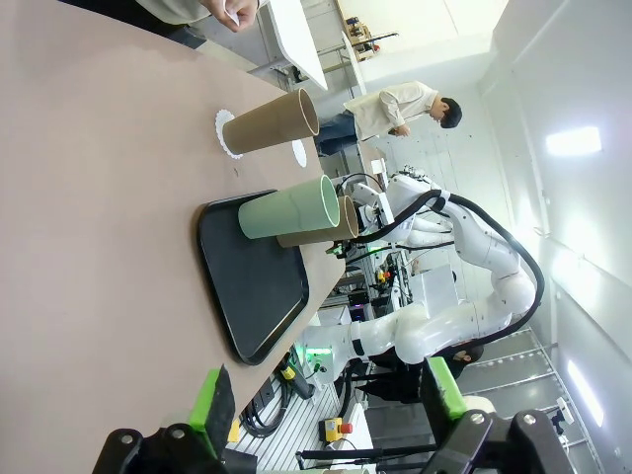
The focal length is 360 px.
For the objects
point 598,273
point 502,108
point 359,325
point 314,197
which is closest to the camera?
point 314,197

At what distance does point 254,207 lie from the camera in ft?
1.935

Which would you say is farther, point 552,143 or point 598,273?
point 552,143

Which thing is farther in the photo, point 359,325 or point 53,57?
point 359,325

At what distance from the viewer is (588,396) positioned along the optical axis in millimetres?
2574

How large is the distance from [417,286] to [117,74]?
8.601 feet

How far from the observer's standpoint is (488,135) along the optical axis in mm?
4717

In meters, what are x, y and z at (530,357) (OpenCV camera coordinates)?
(2.789, 1.519, 3.834)

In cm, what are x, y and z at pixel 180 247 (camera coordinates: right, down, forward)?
(-17.5, 1.0, 45.0)

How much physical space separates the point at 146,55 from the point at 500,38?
174.95 inches

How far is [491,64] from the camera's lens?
150.42 inches

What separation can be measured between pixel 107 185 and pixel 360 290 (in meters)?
2.579

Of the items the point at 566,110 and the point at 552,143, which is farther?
the point at 552,143

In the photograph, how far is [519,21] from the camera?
278.6cm

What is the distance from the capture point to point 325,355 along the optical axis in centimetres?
105.4

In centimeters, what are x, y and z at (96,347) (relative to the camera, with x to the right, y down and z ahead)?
(-21.1, 10.5, 29.4)

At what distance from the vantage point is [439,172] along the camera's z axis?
5.146 metres

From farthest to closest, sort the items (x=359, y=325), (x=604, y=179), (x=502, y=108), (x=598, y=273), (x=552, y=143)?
(x=502, y=108)
(x=552, y=143)
(x=598, y=273)
(x=604, y=179)
(x=359, y=325)

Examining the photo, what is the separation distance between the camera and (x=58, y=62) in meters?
0.286

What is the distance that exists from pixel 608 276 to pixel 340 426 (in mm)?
2772

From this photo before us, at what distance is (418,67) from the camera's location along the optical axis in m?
3.642

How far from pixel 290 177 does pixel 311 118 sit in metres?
0.291

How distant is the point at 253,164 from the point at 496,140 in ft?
16.586
